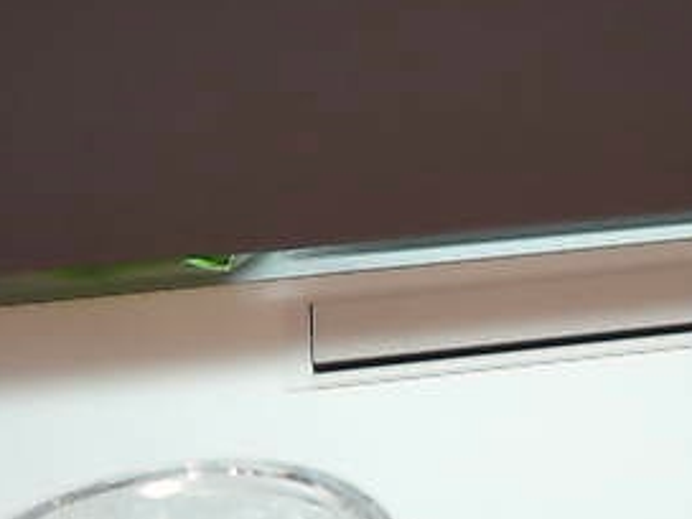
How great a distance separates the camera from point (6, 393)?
0.598m

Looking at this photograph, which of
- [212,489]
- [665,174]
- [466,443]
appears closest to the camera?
[212,489]

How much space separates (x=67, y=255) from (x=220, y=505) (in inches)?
18.60

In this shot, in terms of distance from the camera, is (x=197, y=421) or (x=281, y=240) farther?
(x=281, y=240)

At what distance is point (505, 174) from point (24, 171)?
272 millimetres

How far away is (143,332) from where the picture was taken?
65.2 centimetres

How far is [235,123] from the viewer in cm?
66.8

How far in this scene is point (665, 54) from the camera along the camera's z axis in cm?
66.1

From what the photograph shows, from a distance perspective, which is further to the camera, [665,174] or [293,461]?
[665,174]

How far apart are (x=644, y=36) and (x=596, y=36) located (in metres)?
0.029

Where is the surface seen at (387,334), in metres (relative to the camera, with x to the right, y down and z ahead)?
(0.022, 0.040, 0.622)

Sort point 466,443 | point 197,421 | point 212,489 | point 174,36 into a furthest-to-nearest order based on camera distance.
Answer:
point 174,36
point 197,421
point 466,443
point 212,489

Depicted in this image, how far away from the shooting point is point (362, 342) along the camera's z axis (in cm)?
61.5

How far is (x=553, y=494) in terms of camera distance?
0.460 metres

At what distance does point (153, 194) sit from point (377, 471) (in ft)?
0.858

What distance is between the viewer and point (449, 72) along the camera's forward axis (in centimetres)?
66.1

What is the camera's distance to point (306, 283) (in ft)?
2.301

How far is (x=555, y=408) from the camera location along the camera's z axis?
1.729 ft

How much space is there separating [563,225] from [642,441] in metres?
0.261

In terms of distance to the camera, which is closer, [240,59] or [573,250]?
[240,59]

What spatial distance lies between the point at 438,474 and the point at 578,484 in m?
0.059

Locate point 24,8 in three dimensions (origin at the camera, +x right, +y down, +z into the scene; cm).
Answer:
(-16.7, -13.2, 64.0)

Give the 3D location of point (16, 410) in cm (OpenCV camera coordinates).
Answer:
(-15.5, 7.2, 57.8)
